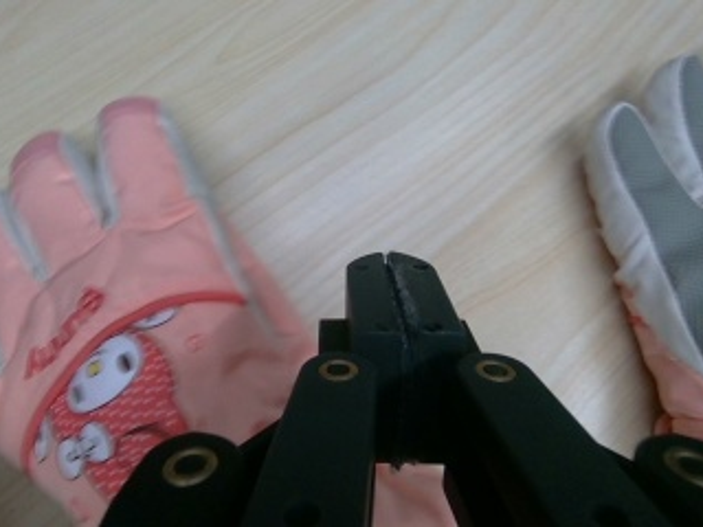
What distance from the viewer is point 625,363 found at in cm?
18.5

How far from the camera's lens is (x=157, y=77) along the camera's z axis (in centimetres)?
21.6

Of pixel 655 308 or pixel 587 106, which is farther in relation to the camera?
pixel 587 106

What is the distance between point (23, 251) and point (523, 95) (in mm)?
214

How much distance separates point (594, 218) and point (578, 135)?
0.131 feet

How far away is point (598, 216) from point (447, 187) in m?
0.063

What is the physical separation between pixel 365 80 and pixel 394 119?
2.4 centimetres

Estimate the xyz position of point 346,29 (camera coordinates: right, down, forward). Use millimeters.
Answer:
(-3, -111, 226)

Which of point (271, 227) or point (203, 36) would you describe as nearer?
point (271, 227)

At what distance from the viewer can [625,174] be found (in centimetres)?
18.7

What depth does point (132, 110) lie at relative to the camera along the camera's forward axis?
6.90 inches

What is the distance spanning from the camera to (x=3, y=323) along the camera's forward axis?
0.513ft

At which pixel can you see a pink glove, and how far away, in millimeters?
(99, 330), 152 millimeters

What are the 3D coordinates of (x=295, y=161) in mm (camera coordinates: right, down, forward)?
(-24, -44, 206)

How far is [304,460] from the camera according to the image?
0.056 metres

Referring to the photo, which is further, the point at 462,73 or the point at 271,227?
the point at 462,73

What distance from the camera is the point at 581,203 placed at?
20.4cm

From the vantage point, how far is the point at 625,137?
0.626 feet
